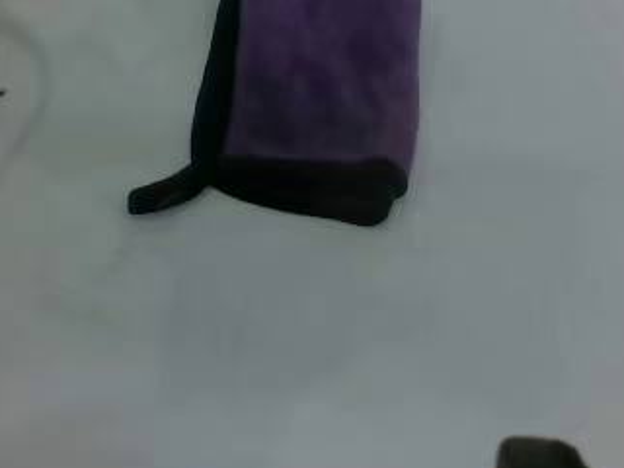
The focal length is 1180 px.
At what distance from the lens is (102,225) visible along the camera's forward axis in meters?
0.539

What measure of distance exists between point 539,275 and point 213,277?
5.65 inches

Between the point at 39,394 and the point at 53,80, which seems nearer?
the point at 39,394

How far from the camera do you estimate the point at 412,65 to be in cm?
56.3

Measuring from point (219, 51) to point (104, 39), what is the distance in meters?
0.067

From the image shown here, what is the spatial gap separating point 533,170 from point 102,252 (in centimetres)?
20.2

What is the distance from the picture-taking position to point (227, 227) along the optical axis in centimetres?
53.8

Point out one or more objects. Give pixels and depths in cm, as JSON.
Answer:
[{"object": "rag", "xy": [309, 98], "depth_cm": 54.8}]

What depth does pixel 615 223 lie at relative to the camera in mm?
540

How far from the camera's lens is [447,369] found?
0.507m

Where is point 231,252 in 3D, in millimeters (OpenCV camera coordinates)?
(-36, 8, 532)

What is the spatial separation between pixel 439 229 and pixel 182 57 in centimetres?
15.6

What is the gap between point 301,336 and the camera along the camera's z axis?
20.20 inches

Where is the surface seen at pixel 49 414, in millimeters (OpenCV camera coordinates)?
(-110, 76, 497)

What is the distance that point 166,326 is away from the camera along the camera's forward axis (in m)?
0.515

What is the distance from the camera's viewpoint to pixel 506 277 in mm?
527

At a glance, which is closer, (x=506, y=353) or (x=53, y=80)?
(x=506, y=353)
